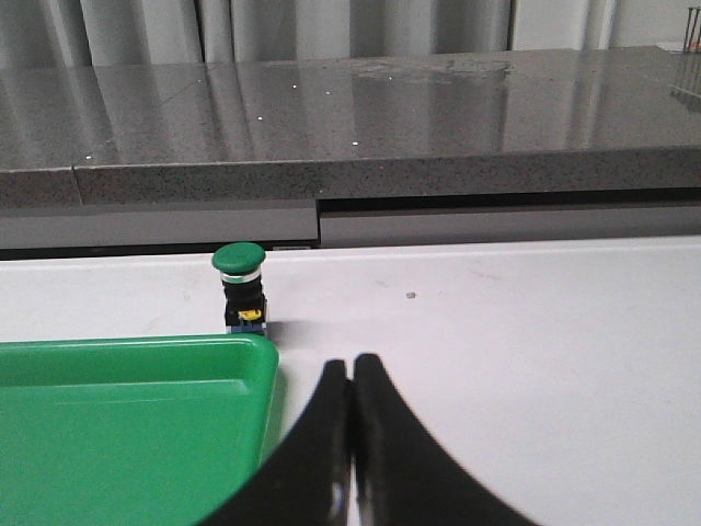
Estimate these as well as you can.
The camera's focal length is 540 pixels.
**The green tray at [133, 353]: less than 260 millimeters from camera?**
No

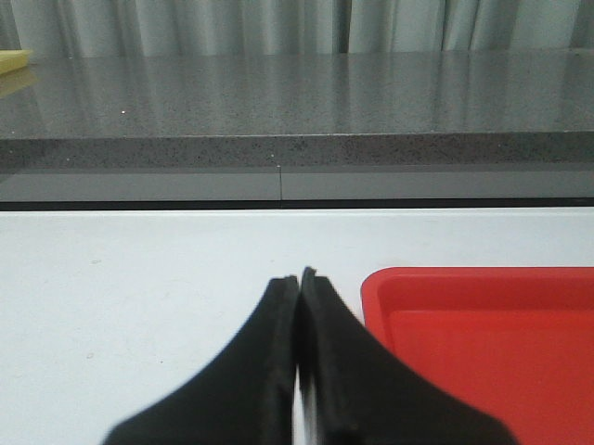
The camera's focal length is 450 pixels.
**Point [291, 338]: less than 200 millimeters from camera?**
Yes

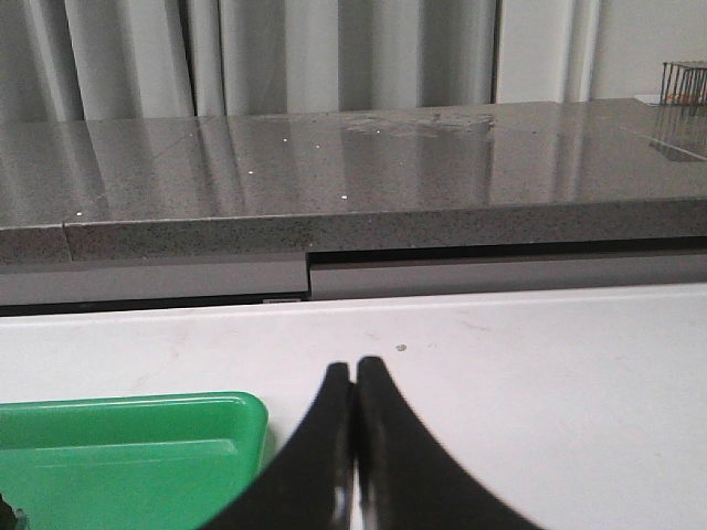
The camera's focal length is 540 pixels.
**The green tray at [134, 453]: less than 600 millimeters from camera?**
Yes

